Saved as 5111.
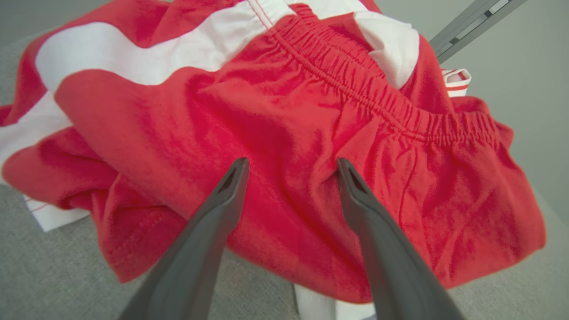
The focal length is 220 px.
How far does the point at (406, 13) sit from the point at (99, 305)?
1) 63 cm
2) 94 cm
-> 1
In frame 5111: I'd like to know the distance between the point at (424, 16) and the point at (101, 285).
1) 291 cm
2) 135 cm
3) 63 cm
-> 3
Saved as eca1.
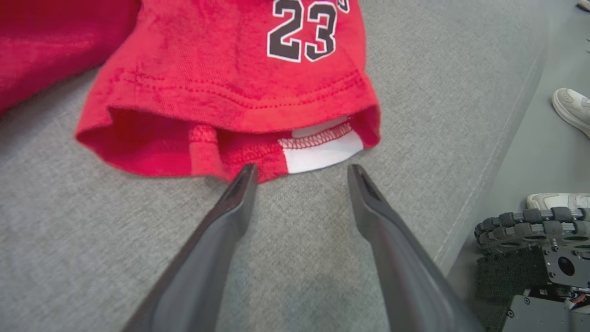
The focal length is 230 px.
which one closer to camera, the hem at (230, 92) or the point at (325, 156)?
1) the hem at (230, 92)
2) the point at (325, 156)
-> 1
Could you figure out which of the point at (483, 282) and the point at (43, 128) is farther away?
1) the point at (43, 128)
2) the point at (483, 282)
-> 2
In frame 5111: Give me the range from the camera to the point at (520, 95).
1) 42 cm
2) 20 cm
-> 1
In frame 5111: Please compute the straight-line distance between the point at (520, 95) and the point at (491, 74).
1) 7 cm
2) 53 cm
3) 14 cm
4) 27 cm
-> 1
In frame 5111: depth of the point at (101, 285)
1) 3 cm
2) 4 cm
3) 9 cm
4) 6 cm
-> 3
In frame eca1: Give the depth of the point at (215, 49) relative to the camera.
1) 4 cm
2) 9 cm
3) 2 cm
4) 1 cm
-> 2
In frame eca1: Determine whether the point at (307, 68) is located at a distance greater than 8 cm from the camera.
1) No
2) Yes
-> 2
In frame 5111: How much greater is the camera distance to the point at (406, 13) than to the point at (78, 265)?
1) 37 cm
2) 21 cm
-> 1
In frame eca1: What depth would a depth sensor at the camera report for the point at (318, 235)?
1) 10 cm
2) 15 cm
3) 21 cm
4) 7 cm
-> 1
